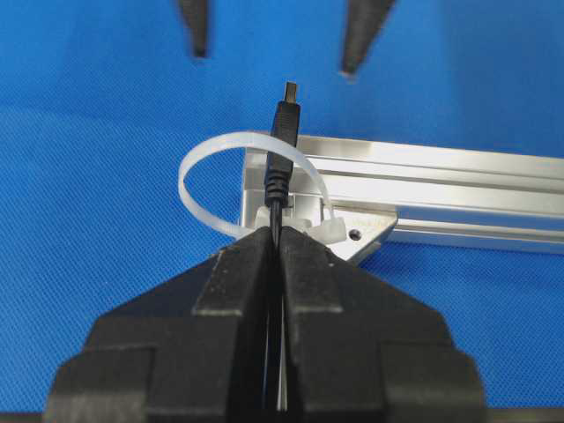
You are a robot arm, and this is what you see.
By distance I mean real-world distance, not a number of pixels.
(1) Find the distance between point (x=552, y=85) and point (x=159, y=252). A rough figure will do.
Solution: ~0.22 meters
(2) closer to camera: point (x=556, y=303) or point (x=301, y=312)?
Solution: point (x=301, y=312)
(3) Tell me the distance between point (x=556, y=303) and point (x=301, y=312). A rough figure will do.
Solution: ~0.17 meters
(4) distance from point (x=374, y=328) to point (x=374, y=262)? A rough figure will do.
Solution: ~0.14 meters
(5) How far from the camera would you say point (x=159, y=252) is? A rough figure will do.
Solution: ~0.22 meters
